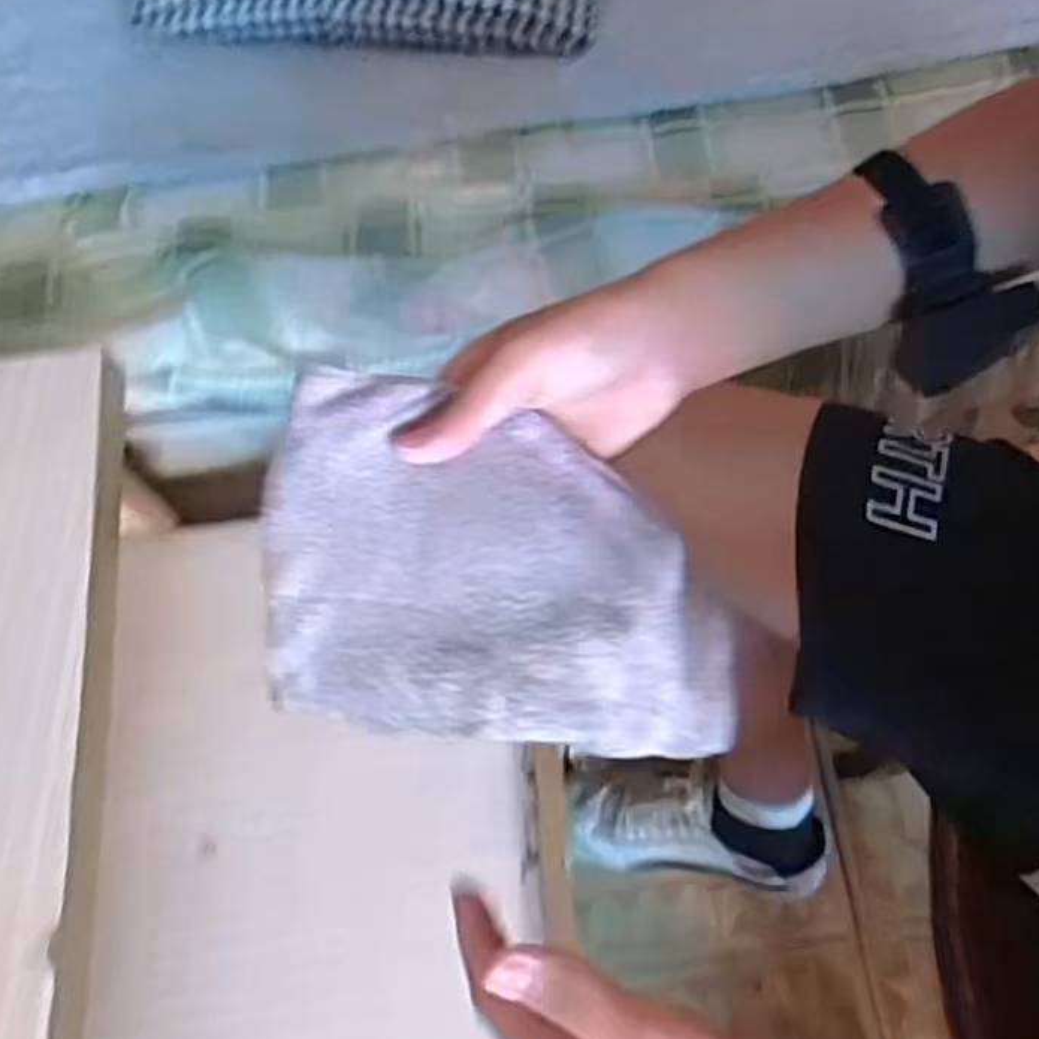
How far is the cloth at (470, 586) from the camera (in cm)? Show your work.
Edges: (268, 621), (731, 621)
Real size ≈ 19.1 cm
Apparent size = 731 - 268 = 463 px
Focal length ≈ 920 px
Distance from the camera = focal length · real size / apparent size = 920 · 19.1 / 463 = 38.0 cm
